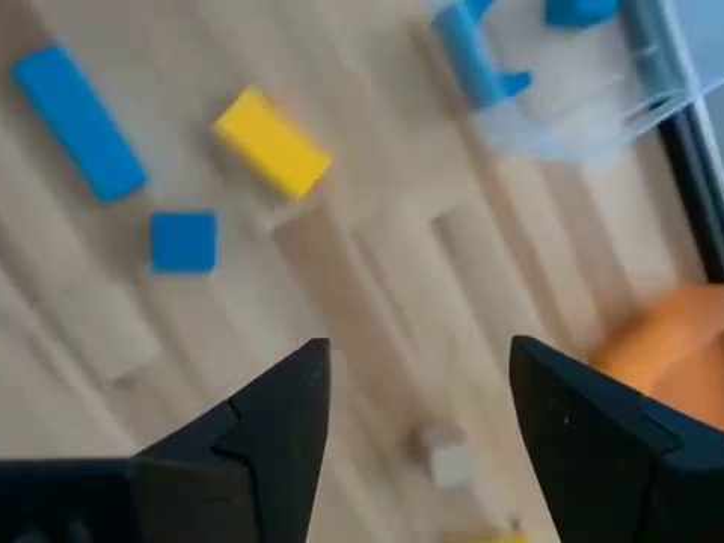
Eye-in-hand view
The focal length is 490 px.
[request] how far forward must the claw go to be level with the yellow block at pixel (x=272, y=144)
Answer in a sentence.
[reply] The forward distance from the fingertips along the tool axis to the yellow block at pixel (x=272, y=144) is 18.4 cm.
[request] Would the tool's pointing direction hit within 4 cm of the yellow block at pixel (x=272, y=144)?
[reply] No.
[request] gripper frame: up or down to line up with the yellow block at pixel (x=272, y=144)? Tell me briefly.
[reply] It's up in the gripper's frame.
